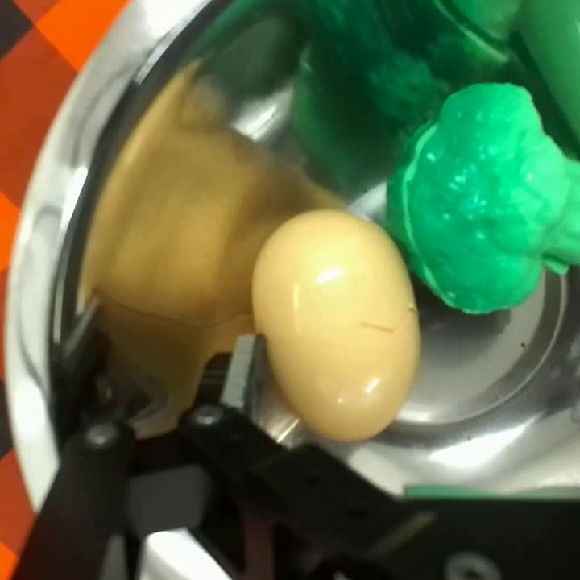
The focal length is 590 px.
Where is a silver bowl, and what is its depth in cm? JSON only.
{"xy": [507, 365], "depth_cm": 19.1}
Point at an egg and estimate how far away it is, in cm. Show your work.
Pixel: (332, 291)
Endpoints: (267, 348), (413, 299)
Size in pixels = sqrt((413 - 267)^2 + (348 - 299)^2) = 154 px
Actual size: about 3.9 cm
Depth = focal length * actual size / size in pixels = 590 * 3.9 / 154 = 14.9 cm
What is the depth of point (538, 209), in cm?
12.9
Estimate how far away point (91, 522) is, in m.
0.088
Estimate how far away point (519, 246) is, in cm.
13.3
